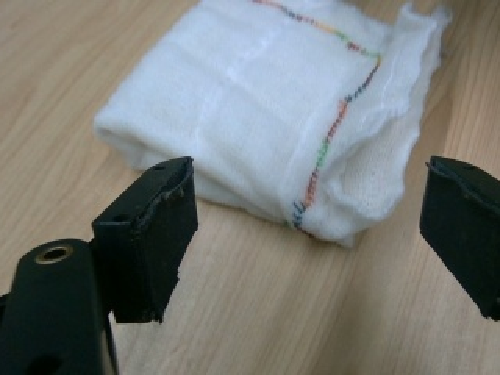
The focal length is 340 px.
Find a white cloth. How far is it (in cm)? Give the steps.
Location: (277, 89)
Edge pixels: (143, 58), (417, 134)
Apparent size = sqrt((417 - 143)**2 + (134 - 58)**2) = 284 px
Physical size ~ 13.5 cm
Depth = focal length * physical size / apparent size = 340 * 13.5 / 284 = 16.2 cm
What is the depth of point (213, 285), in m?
0.144
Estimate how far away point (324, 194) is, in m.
0.136
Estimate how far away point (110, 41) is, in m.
0.227
